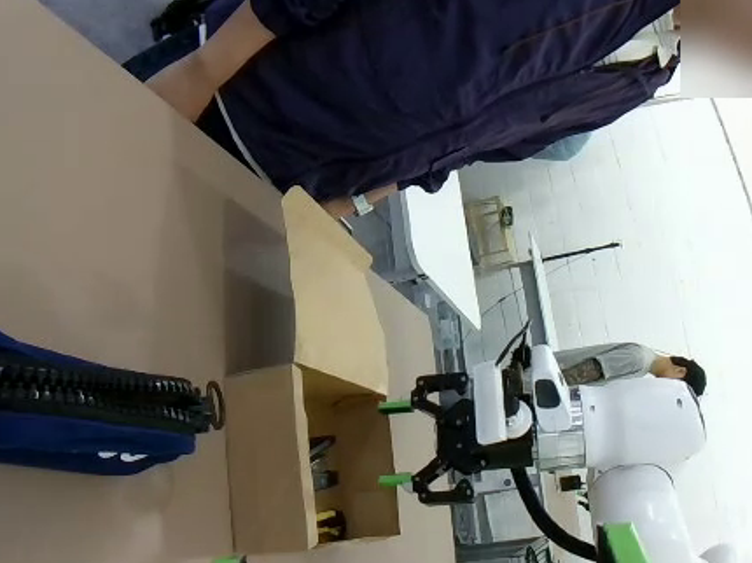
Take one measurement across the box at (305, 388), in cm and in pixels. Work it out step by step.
Real size ≈ 40.5 cm
Edges: (290, 191), (317, 543)
Size in pixels = √((317 − 290)² + (543 − 191)²) = 353 px
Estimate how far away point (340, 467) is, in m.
0.820
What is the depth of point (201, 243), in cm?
62.1
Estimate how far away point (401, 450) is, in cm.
105.9
